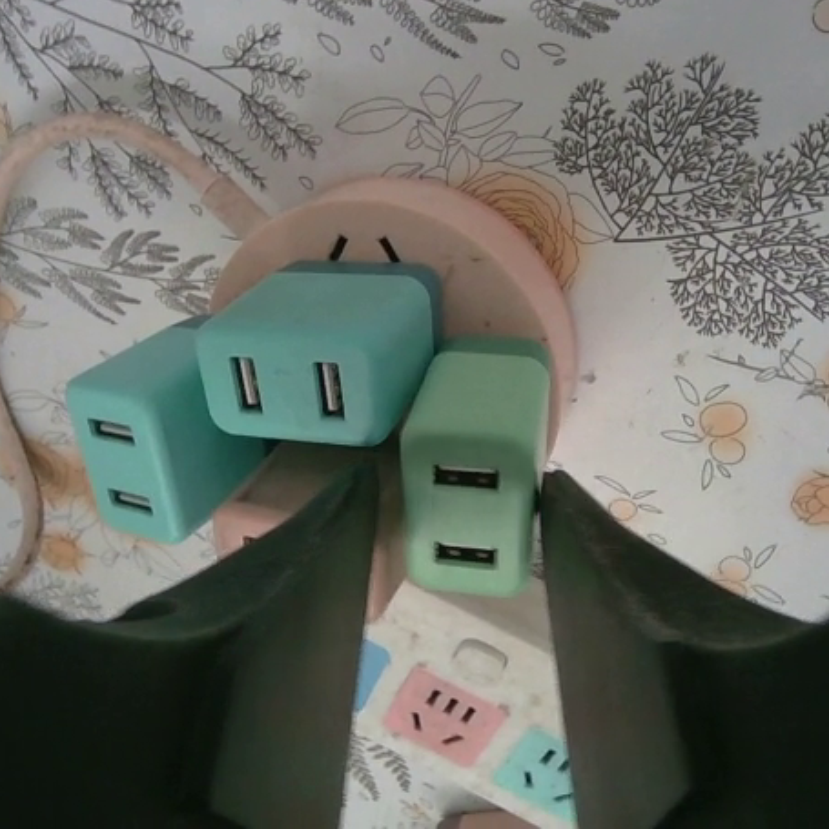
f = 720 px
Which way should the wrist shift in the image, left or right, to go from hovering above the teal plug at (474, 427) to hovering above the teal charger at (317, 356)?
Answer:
left
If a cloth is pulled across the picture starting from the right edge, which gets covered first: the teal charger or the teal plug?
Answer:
the teal plug
